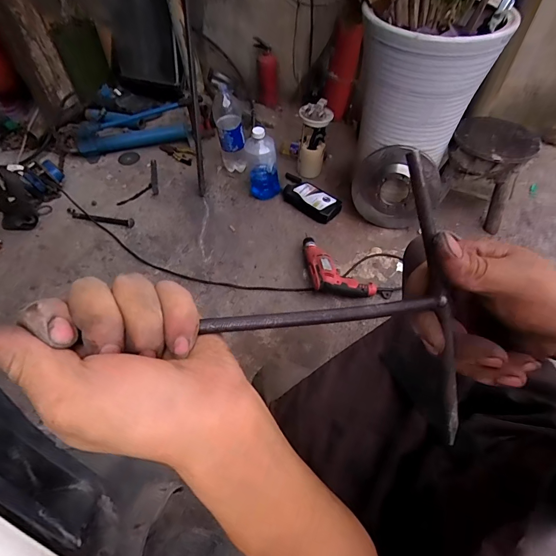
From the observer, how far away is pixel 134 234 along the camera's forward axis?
4.129 ft

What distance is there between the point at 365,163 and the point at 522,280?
1.028 metres

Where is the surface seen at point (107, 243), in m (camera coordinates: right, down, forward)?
(-0.593, -0.121, 1.248)

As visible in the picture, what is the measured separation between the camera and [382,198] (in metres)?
1.201

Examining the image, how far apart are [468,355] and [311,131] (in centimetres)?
126.8

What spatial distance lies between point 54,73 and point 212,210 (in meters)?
0.977

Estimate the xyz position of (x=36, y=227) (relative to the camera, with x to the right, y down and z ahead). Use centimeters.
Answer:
(-86.1, -17.8, 128.7)

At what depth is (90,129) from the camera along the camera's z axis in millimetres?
1504

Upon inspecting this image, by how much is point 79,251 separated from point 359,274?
3.133 ft

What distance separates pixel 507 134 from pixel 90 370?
1.344 m

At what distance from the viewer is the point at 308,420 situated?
0.539 metres

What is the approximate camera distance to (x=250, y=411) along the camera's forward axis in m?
0.187

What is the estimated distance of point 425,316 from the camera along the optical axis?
21.3cm

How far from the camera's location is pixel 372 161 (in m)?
1.136

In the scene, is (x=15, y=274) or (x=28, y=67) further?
(x=28, y=67)

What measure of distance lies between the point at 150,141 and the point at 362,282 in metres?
1.136

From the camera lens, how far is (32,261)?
1200mm

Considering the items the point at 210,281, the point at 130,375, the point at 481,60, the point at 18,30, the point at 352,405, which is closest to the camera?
the point at 130,375

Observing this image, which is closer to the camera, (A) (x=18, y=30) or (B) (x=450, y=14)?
(B) (x=450, y=14)

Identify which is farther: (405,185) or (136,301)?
(405,185)

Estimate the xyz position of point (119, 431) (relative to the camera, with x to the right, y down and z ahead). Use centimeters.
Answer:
(-6.5, 6.3, 14.6)

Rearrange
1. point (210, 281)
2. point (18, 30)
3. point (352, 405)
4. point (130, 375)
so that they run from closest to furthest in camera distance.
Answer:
point (130, 375)
point (352, 405)
point (210, 281)
point (18, 30)

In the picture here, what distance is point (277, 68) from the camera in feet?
5.270
